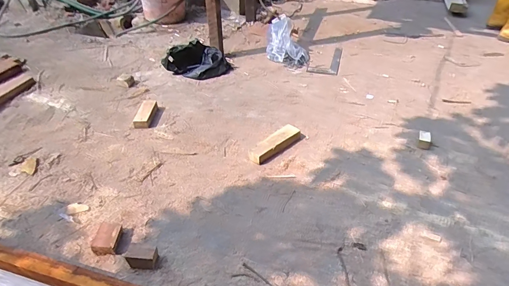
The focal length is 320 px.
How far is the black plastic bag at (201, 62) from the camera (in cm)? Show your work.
Edge pixels: (170, 47), (225, 74)
Real span ≈ 29.7 cm
Span in the image = √((225 - 170)² + (74 - 47)²) = 61 px
Depth = focal length · real span / span in the image = 320 · 29.7 / 61 = 155.8 cm
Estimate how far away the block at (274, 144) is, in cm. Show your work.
Edge pixels: (251, 161), (297, 128)
Real span ≈ 20.3 cm
Span in the image = √((297 - 251)² + (161 - 128)²) = 57 px
Depth = focal length · real span / span in the image = 320 · 20.3 / 57 = 114.0 cm
